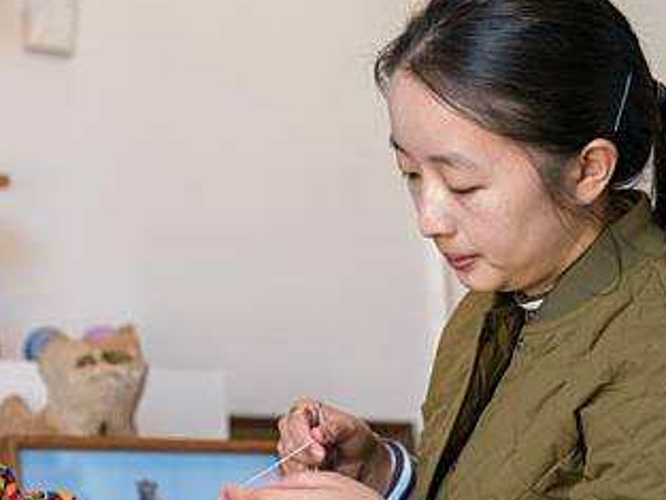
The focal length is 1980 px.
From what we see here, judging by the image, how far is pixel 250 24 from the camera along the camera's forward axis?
137 inches

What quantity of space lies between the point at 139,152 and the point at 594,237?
203 centimetres

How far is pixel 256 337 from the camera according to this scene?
3431mm

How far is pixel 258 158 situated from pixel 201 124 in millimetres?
132

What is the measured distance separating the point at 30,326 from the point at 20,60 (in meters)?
0.43

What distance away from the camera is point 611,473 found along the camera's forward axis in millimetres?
1196

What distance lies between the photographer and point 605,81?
1307mm

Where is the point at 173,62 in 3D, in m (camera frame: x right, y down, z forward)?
(-0.27, -0.32, 3.37)

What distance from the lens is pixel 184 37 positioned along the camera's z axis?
11.1 feet

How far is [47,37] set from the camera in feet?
10.5

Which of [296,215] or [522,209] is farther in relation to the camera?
[296,215]

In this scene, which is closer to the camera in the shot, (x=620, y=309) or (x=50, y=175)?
(x=620, y=309)

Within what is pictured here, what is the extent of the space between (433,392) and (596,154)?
0.84ft

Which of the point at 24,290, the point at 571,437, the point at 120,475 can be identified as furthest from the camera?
the point at 24,290

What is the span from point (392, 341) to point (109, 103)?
2.37 ft

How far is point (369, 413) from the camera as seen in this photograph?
3.57m

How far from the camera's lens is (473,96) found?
129cm

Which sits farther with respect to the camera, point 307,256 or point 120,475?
point 307,256

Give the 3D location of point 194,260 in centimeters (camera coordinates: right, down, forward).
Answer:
(-24, 2, 337)

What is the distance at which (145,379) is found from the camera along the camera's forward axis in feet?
9.14

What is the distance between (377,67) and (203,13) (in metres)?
2.05

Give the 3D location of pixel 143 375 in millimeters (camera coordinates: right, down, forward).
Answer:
(-261, 173, 2711)

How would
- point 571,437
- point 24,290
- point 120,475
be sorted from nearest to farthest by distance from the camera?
1. point 571,437
2. point 120,475
3. point 24,290
